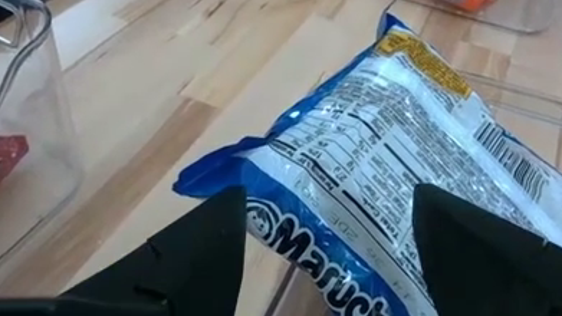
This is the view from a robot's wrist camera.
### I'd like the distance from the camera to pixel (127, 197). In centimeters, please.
27.5 cm

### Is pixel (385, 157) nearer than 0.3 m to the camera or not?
yes

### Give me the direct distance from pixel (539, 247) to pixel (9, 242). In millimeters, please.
255 mm

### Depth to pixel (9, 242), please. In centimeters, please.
24.8 cm

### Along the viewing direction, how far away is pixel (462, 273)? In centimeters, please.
8.3 cm

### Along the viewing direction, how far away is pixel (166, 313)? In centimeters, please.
5.8 cm

